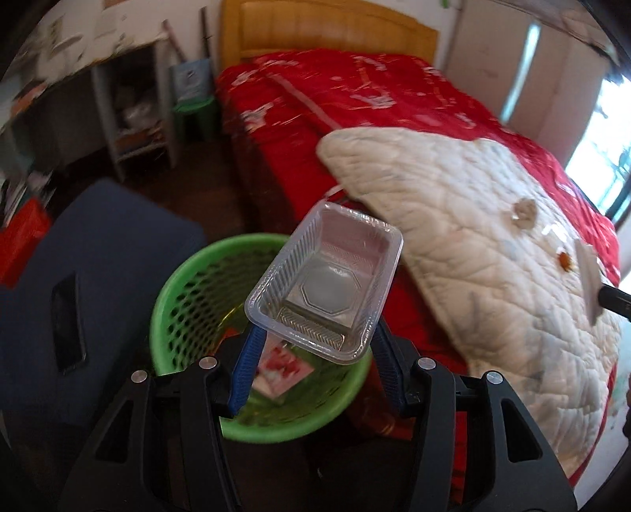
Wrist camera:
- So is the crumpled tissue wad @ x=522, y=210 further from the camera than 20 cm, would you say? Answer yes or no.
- Yes.
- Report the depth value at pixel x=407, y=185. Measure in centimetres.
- 32.9 cm.
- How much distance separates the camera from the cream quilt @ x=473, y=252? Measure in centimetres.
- 25.3 cm.
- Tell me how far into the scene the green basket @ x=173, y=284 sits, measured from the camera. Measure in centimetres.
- 27.2 cm.
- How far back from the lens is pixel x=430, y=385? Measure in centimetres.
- 6.4 cm.
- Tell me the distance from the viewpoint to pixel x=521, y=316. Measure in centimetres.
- 19.9 cm.
